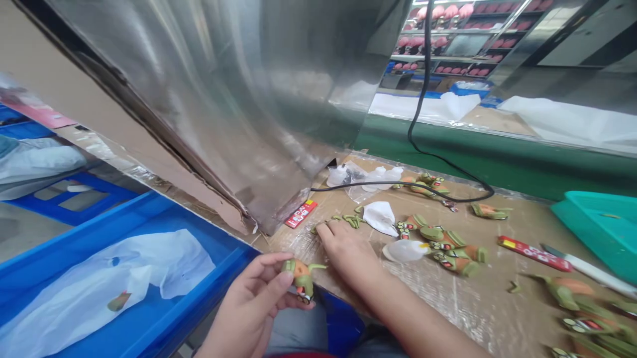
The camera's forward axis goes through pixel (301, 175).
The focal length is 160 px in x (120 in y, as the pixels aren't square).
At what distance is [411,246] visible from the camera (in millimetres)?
218

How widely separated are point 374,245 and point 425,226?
11.0 centimetres

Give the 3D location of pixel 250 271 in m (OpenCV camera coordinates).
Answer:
(-0.060, 0.150, 0.183)

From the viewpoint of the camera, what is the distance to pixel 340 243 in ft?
0.741

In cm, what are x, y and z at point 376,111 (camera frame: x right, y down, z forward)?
(35.3, -39.6, 72.9)

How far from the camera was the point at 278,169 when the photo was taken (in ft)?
1.368

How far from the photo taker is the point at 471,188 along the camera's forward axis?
0.392 metres

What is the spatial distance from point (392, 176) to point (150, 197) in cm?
74.8

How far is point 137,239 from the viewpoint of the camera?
48.1cm

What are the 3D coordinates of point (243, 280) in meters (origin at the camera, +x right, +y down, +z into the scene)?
(-0.066, 0.159, 0.177)

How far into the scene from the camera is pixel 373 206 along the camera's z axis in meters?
0.336

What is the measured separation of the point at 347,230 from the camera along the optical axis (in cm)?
24.8

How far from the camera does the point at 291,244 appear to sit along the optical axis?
0.290 meters

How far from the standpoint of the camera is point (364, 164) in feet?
1.490

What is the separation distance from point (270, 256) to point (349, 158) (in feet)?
1.290

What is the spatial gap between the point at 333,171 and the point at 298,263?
0.243 meters
